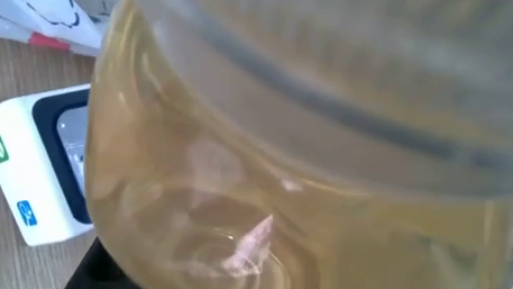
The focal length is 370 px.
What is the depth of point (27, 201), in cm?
23.3
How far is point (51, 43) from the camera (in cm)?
25.4
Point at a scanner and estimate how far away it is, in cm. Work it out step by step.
Location: (36, 169)
Endpoints: (28, 94), (56, 242)
Size in pixels = √((56 − 28)² + (242 − 94)²) = 151 px
Physical size ≈ 9.2 cm
Depth = focal length × physical size / size in pixels = 370 × 9.2 / 151 = 22.5 cm
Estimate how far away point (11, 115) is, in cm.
21.7
